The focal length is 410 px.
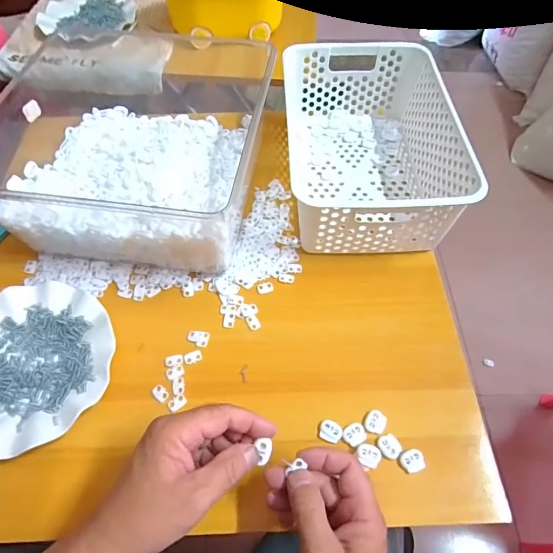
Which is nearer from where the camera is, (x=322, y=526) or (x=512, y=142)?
(x=322, y=526)

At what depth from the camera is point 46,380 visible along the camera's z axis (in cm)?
42.4

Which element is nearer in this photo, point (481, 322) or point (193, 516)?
point (193, 516)

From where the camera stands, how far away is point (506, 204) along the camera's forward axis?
3.736ft

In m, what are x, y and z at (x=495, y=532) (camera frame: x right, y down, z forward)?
(0.425, 0.498, 0.788)

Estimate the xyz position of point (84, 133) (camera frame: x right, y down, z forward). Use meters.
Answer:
(-0.267, -0.200, 0.565)

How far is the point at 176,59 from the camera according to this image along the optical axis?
747mm

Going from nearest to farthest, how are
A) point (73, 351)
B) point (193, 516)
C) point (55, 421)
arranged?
point (193, 516)
point (55, 421)
point (73, 351)

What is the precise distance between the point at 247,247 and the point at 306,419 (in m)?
0.221

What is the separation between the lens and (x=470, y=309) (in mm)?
1022

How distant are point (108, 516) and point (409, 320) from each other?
341 millimetres

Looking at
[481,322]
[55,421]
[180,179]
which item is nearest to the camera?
[55,421]

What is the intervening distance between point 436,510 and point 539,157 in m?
1.234

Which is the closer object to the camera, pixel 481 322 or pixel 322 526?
pixel 322 526

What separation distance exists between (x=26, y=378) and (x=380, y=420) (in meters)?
0.368

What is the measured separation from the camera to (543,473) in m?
0.885

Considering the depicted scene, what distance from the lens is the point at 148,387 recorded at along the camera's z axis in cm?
42.5

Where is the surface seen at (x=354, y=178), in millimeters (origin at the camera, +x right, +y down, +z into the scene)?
(113, -142, 588)

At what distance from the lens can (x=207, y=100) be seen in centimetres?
95.3

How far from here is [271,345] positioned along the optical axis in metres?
0.455

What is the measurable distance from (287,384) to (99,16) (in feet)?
2.690

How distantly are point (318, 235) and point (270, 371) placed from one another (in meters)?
0.164

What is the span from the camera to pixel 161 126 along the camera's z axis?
0.595 metres
